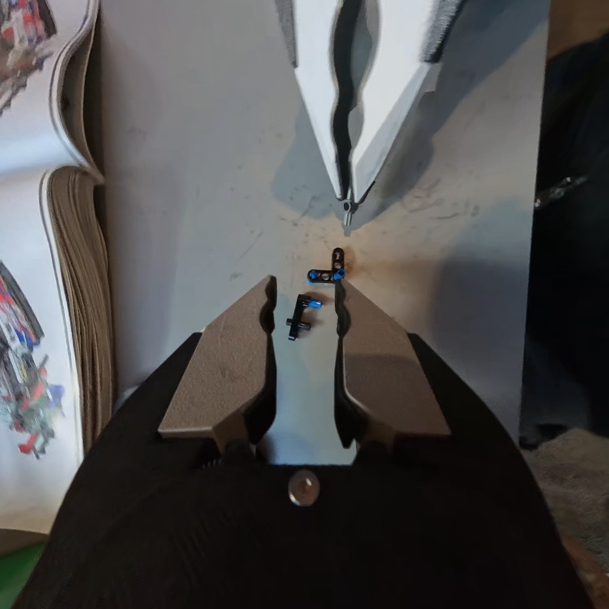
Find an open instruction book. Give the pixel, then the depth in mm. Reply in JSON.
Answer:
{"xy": [29, 229], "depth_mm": 170}

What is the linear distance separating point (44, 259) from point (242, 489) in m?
0.209

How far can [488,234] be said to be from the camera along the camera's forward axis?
159 mm

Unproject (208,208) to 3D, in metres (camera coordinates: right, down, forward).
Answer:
(-0.071, -0.070, 0.192)

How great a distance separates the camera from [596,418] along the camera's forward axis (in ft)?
0.745

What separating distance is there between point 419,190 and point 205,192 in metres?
0.149

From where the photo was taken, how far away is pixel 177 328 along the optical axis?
193mm

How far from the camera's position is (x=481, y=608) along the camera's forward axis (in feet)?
0.122

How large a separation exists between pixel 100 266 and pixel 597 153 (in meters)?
0.341

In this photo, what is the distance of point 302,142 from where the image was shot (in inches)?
7.16

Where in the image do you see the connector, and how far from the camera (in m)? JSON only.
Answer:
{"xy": [347, 209], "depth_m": 0.158}

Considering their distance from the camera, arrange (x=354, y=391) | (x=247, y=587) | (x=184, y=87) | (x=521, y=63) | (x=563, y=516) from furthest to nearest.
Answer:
1. (x=563, y=516)
2. (x=184, y=87)
3. (x=521, y=63)
4. (x=354, y=391)
5. (x=247, y=587)

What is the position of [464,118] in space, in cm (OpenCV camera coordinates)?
(10.1, -11.7, 16.4)

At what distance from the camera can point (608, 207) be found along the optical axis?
0.486ft

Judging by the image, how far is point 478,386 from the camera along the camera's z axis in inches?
6.19

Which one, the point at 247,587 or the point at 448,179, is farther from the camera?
the point at 448,179

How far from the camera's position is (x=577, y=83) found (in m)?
0.207

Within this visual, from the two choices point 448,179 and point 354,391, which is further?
point 448,179

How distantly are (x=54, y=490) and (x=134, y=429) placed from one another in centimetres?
20.6
